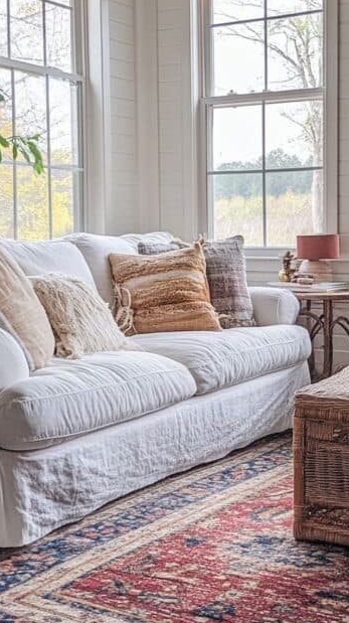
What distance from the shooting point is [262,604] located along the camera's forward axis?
2382 mm

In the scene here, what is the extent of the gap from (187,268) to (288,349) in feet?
2.02

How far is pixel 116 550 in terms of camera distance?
9.22 feet

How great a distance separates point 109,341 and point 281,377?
102 centimetres

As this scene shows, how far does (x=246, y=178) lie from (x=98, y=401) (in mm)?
2936

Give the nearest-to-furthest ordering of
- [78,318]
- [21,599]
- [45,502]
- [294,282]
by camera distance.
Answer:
1. [21,599]
2. [45,502]
3. [78,318]
4. [294,282]

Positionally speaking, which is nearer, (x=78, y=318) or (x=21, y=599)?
(x=21, y=599)

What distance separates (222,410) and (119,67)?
2722 millimetres

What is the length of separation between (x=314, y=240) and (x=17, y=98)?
1.79 meters

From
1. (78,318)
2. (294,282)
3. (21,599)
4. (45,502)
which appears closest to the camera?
(21,599)

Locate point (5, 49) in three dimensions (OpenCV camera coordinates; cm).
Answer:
(-89, -137, 478)

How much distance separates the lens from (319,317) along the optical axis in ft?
16.5

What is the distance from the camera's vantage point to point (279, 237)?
5.55m

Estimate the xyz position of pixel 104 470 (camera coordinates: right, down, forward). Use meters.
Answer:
(-0.24, 0.53, 3.13)

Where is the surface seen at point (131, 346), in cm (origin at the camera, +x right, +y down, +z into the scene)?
(-18, 14, 379)

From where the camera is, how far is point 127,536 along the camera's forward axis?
9.62 ft

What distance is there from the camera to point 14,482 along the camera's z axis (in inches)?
109

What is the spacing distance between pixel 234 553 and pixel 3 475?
724 millimetres

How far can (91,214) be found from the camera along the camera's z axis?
18.2 feet

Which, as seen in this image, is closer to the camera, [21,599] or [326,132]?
[21,599]

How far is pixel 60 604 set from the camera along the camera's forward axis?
7.85 ft

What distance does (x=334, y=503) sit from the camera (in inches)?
112

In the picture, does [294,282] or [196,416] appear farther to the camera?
[294,282]
